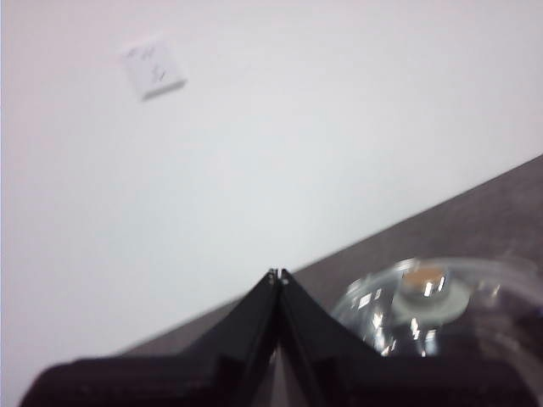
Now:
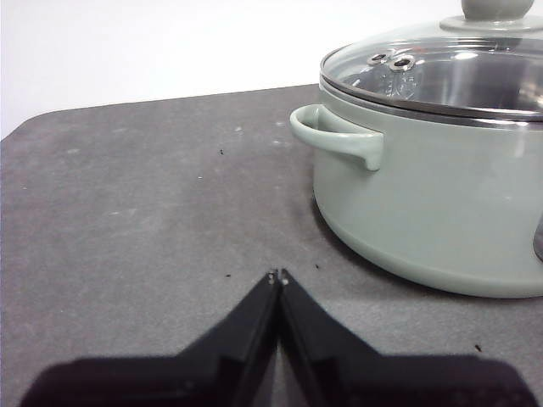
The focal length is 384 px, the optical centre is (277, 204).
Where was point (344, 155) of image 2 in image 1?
out of view
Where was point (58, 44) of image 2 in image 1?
[77, 314]
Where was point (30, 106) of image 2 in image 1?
hidden
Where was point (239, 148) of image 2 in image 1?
hidden
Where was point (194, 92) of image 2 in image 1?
[199, 309]
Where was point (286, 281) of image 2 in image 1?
on the gripper
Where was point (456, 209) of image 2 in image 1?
out of view
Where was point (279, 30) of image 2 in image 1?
[256, 238]
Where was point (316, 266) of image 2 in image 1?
out of view
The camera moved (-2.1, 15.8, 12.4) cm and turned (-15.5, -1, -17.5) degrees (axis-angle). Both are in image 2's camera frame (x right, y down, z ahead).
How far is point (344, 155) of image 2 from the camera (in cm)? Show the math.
Match in image 1: out of view, so can't triangulate
Estimated depth ≈ 26.0 cm
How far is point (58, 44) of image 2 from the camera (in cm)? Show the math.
Match in image 1: (77, 314)
Lens distortion: small
With the camera's turn undone = (77, 314) rotated by (15.5, 1, 17.5) degrees = (81, 147)
Disparity in y = 147 - 44 = 103 px
Pixels from centre = 147 - 204 = -57 px
Depth = (focal length * move down - pixels from centre * move ahead) / disparity = (384 * 15.8 - (-57) * 12.4) / 103 = (6067.2 - (-706.8)) / 103 = 6774 / 103 = 65.8 cm
